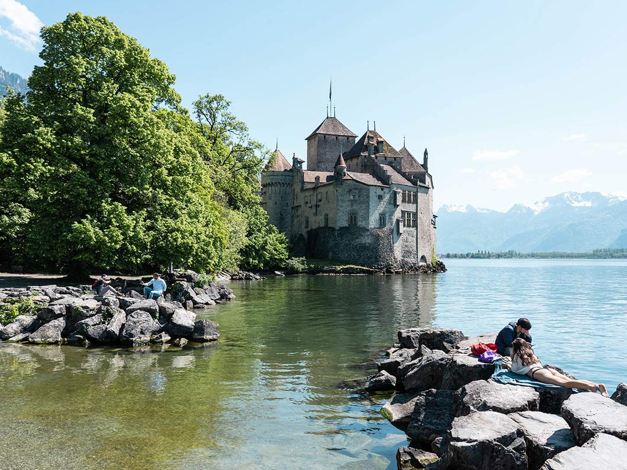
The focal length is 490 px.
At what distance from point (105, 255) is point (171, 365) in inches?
548

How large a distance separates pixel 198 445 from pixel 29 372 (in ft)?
26.4

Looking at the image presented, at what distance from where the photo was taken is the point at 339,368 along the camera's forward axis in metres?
16.4

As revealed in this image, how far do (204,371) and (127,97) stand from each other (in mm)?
20268

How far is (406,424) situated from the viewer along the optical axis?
11.1 meters

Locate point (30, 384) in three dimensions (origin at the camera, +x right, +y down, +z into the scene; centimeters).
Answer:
(-762, 403, 1335)

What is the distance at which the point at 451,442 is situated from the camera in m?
7.77

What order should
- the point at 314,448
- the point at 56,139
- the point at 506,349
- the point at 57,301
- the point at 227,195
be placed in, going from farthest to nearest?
the point at 227,195 → the point at 56,139 → the point at 57,301 → the point at 506,349 → the point at 314,448

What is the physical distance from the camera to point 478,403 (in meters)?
9.43

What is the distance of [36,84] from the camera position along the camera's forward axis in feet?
98.4

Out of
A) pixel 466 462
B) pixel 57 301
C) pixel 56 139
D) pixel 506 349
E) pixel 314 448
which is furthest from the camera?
pixel 56 139

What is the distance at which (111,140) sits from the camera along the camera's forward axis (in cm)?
3006

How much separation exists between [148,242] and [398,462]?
2357 centimetres

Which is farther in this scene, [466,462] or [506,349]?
[506,349]

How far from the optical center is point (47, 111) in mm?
30144

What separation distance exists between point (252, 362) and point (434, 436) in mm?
8276

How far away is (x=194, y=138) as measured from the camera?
4246cm

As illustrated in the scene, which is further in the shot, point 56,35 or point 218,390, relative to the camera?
point 56,35

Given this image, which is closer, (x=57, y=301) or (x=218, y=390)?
(x=218, y=390)

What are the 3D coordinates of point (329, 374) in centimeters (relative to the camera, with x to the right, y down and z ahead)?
(50, 442, 1553)

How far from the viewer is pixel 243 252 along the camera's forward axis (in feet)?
229

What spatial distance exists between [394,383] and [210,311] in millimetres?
18429

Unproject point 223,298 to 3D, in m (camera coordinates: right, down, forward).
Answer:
(-6.75, 4.80, 37.02)
